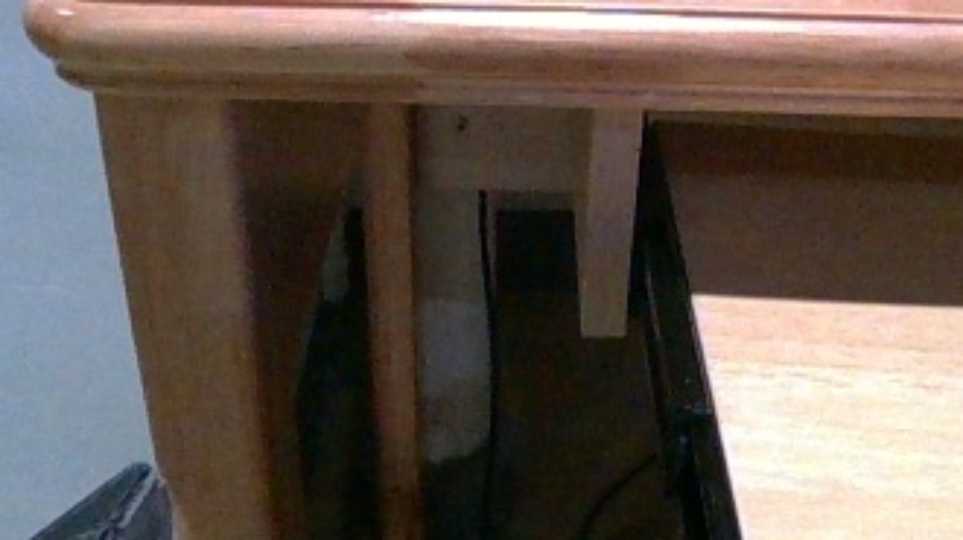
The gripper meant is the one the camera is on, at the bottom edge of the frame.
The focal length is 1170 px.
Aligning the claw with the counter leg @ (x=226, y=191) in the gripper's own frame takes 4 in left and 3 in down.
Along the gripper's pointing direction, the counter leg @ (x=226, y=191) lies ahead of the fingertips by 9 in.
